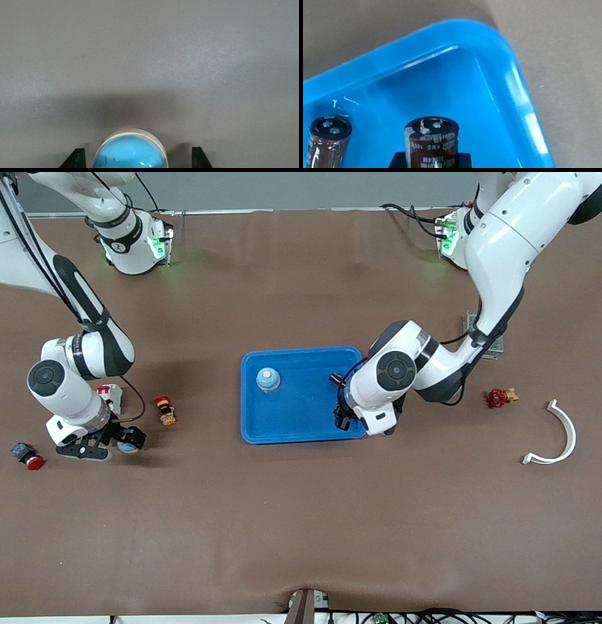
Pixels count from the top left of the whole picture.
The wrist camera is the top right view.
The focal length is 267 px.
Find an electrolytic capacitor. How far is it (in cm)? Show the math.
Pixel: (431, 163)
Edge pixels: (407, 165), (457, 165)
Size in the image = 457 - 407 = 50 px
Real size ~ 2.7 cm
Depth = focal length * real size / size in the image = 267 * 2.7 / 50 = 14.4 cm
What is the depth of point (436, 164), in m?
0.138
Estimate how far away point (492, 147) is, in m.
0.212
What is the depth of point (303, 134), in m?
0.220
